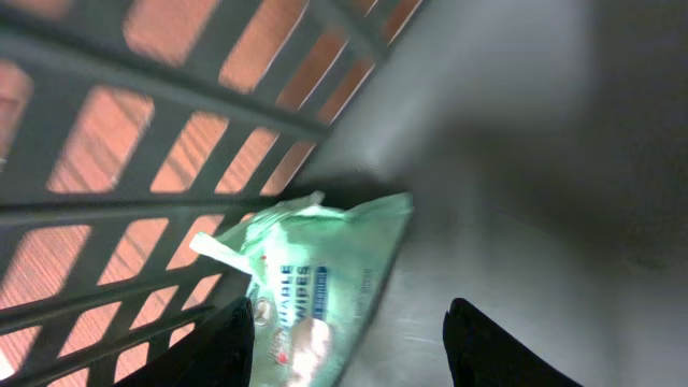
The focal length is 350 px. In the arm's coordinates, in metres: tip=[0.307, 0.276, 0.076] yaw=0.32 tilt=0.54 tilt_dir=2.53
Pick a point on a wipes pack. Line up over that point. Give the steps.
Wipes pack: at (312, 269)
Going straight down, the gripper lands at: (379, 280)
Gap right in the picture ~ -0.019 m
Gap up in the picture ~ 0.006 m
Picture right, in the arm's axes = (cos(yaw), sin(yaw)) = (cos(0.32), sin(0.32)) = (0.949, 0.315)
Picture up, in the arm's axes = (-sin(yaw), cos(yaw)) = (-0.315, 0.949)
Move = gap right * picture right + gap up * picture up = -0.019 * (0.949, 0.315) + 0.006 * (-0.315, 0.949) = (-0.020, 0.000) m
Target = tip + move = (0.307, 0.276) + (-0.020, 0.000) = (0.287, 0.276) m
Distance to move = sqrt((-0.020)**2 + 0.000**2) = 0.02000 m
Already lined up (within 0.02 m)? 0.02000 >= 0.02, so no
